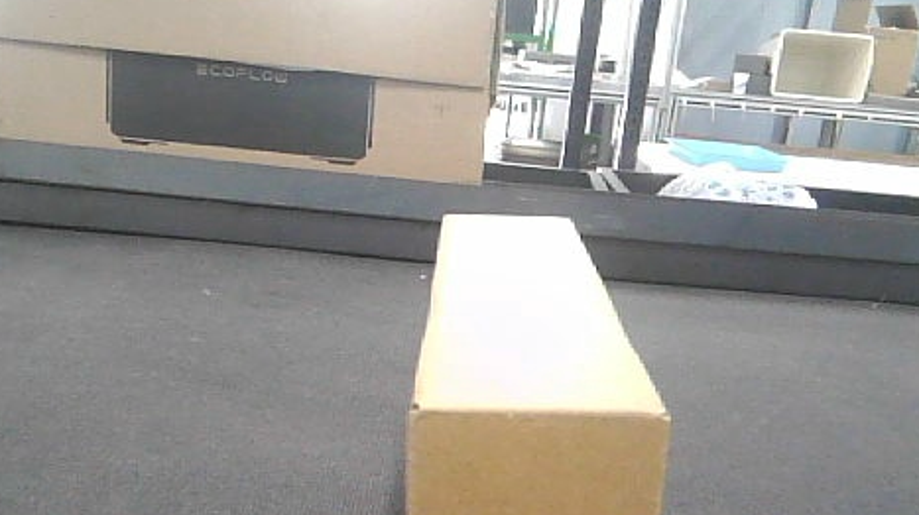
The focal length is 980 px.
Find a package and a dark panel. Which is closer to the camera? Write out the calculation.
Package: at (536, 423), depth ≈ 20.9 cm
Dark panel: at (239, 79), depth ≈ 93.4 cm
Comparison: 20.9 < 93.4
Closer to the camera: package
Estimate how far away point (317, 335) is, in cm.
71.7
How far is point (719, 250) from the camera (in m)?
0.946
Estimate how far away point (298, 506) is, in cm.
47.1
